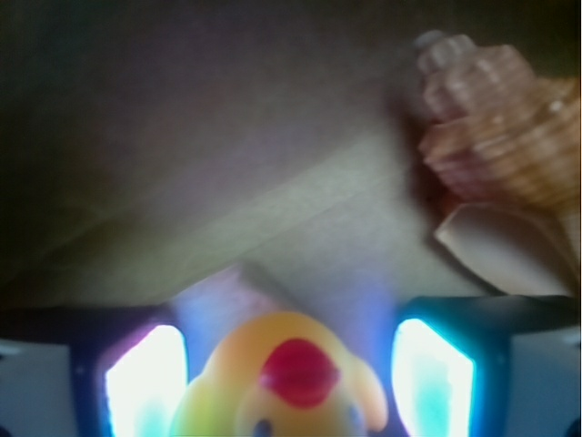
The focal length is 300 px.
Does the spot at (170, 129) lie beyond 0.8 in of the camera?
yes

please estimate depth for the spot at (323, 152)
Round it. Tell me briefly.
Depth: 2 in.

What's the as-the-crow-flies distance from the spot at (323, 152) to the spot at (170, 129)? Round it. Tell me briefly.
Roughly 1 in in a straight line.

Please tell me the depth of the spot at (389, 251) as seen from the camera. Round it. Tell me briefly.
It's about 2 in away.

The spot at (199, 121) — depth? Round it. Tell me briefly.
Somewhere near 2 in.

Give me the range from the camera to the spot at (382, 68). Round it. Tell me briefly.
Its depth is about 2 in.

